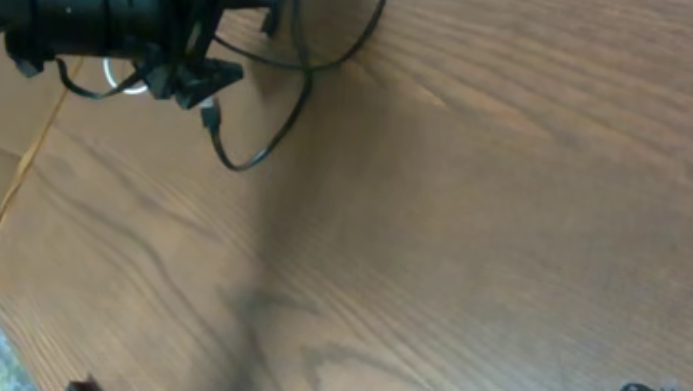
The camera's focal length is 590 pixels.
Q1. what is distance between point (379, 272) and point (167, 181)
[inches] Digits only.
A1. 11.5

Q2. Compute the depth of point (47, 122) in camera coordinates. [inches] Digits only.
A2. 32.4

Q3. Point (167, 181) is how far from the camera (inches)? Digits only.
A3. 24.3

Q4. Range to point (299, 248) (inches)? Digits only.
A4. 19.0

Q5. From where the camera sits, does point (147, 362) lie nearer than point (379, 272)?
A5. No.

